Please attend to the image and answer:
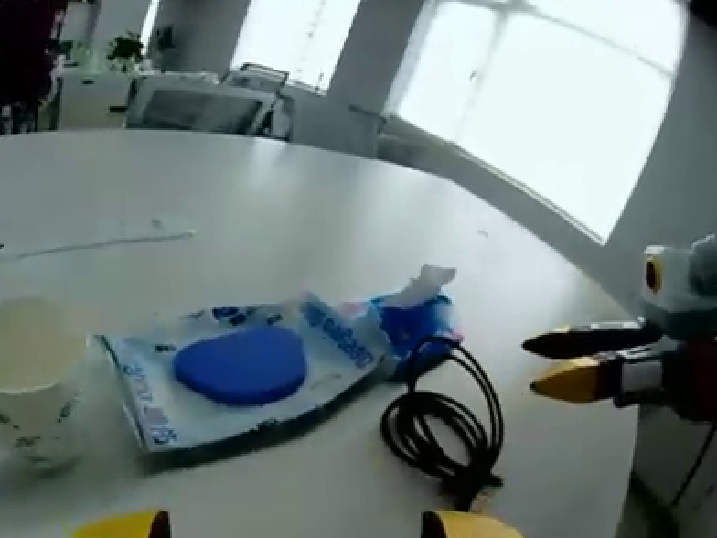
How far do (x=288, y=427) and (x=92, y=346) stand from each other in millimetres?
168

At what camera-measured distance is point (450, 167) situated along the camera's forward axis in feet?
8.378

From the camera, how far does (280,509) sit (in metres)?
0.200

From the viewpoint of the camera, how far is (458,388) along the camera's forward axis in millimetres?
367

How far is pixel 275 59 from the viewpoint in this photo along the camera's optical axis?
375.0 centimetres

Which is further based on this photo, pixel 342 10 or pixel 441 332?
pixel 342 10

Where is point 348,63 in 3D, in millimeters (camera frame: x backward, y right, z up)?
(-3066, -39, 1810)

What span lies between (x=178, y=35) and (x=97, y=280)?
603.5 centimetres

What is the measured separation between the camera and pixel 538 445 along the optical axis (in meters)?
0.336

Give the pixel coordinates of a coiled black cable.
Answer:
[449,416]

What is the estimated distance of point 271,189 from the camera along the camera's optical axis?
2.160ft

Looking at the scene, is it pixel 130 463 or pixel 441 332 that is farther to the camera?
pixel 441 332

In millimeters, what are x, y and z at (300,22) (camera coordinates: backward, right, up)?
(-3424, -498, 2584)

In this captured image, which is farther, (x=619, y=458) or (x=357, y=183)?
(x=357, y=183)

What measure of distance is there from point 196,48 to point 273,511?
564.5 centimetres

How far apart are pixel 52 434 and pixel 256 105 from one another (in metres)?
1.164

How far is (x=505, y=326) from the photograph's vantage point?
0.530 m

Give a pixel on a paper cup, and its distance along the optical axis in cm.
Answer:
[22,379], 12.8 cm

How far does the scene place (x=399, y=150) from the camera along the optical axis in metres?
2.734
